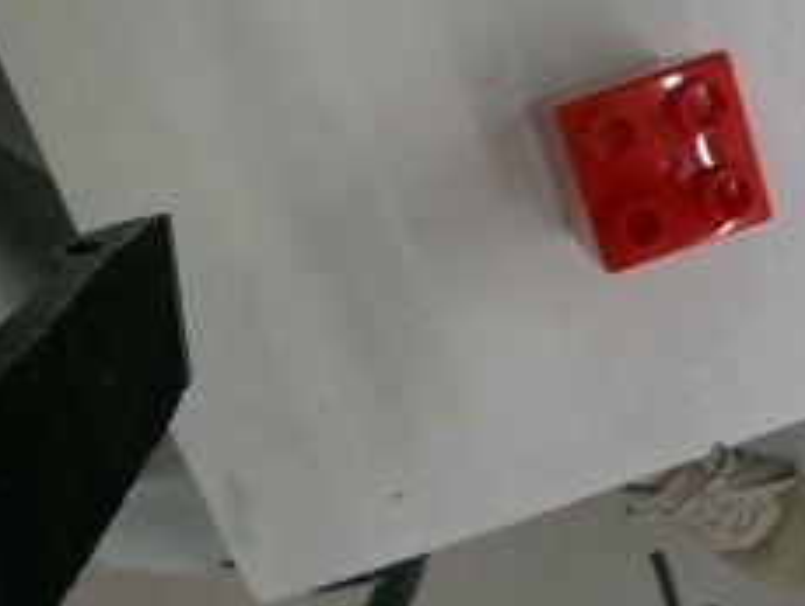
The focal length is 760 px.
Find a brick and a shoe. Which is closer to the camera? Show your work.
Brick: at (656, 159), depth ≈ 13.4 cm
Shoe: at (747, 509), depth ≈ 62.5 cm
Compare the depths: 13.4 < 62.5
Closer to the camera: brick
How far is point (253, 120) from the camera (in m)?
0.17
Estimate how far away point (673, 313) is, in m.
0.18
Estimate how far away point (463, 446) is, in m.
0.18
